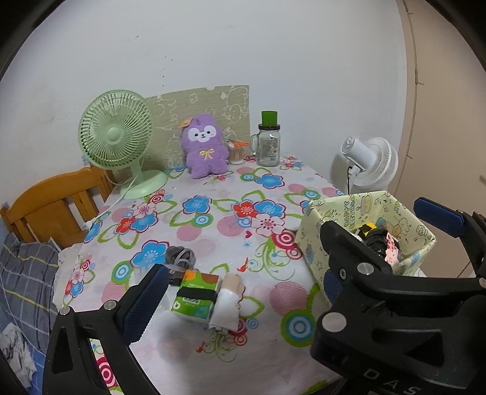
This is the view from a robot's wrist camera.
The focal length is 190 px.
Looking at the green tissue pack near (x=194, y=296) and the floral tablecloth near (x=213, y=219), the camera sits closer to the green tissue pack.
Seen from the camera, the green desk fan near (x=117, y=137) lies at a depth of 35 centimeters.
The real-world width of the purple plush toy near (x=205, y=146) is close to 13 centimeters.
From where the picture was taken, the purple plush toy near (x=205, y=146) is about 55 centimeters away.
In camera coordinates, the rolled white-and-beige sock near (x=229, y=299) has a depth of 24 centimeters.
